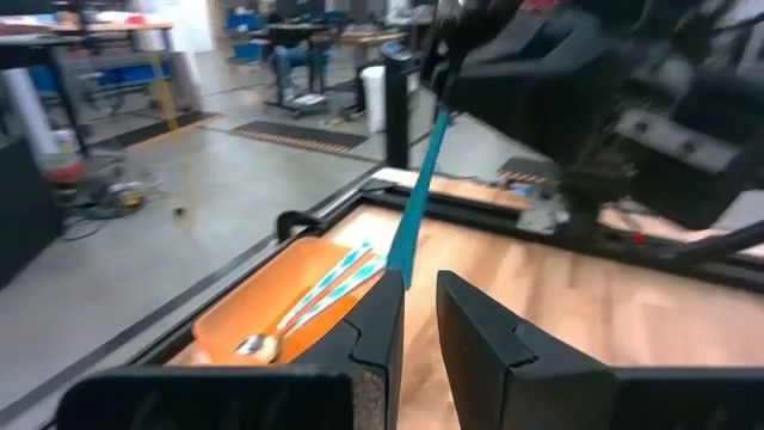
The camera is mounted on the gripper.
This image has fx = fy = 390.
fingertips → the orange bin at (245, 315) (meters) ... 0.33
